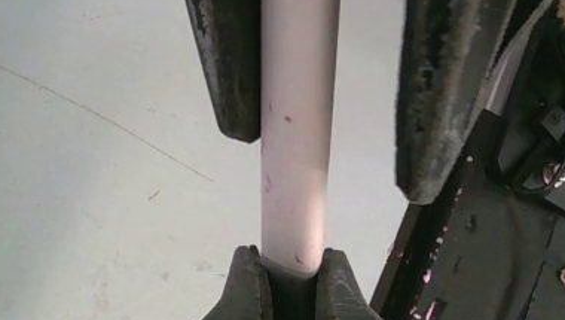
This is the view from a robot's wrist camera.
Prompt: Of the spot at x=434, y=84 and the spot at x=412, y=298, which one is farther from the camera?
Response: The spot at x=412, y=298 lies farther out.

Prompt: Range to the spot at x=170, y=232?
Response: It's 28.6 cm away.

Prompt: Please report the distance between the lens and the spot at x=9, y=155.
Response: Roughly 27.3 cm.

